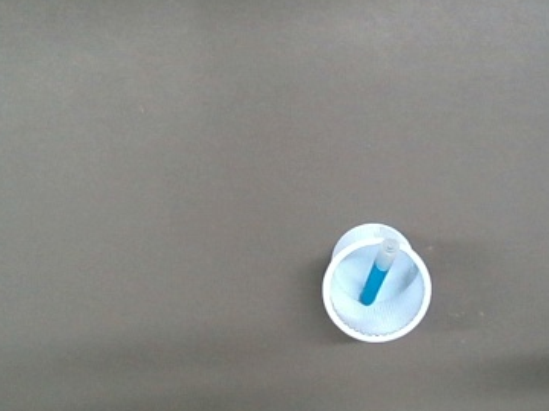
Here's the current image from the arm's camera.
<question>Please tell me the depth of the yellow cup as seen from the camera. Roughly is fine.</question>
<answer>Not in the image</answer>
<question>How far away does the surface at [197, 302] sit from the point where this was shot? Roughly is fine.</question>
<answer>About 60 centimetres</answer>
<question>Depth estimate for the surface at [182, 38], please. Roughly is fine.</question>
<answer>About 57 centimetres</answer>
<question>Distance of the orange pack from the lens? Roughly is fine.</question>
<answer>Not in view</answer>
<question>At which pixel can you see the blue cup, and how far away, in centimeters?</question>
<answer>[409, 312], 50 centimetres</answer>
